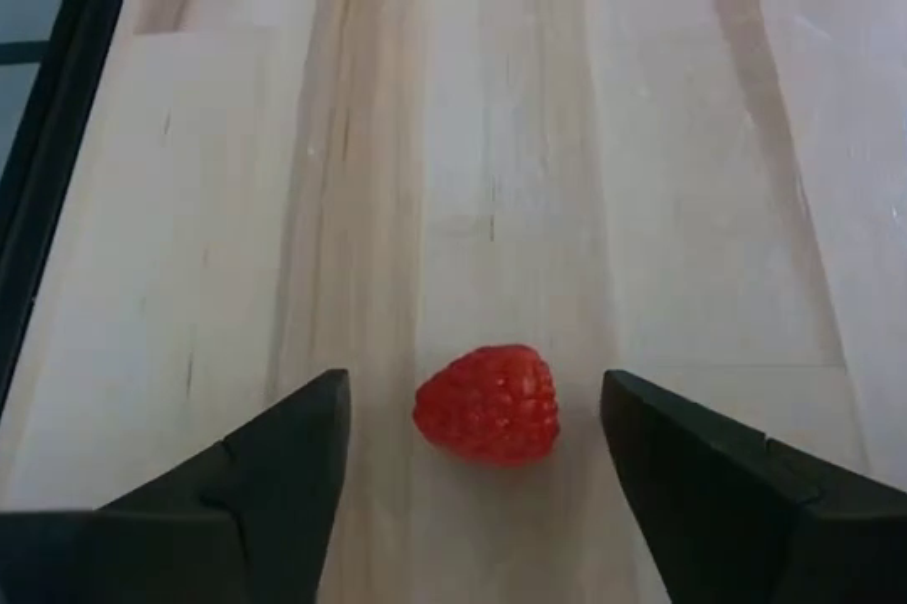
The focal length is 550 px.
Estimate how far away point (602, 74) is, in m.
0.144
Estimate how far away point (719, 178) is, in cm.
13.1
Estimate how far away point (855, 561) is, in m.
0.054
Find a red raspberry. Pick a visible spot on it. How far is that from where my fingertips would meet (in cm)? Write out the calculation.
Where the fingertips would meet: at (492, 393), depth ≈ 10.9 cm
Red raspberry: at (484, 413), depth ≈ 10.1 cm
Ahead = object depth - fingertip depth = 10.1 - 10.9 = -0.8 cm
Right of the fingertips ≈ -0.2 cm
Down from the fingertips ≈ 0.2 cm
Distance = sqrt(ahead^2 + right^2 + down^2) = sqrt((-0.8)^2 + (-0.2)^2 + 0.2^2) = 0.8 cm
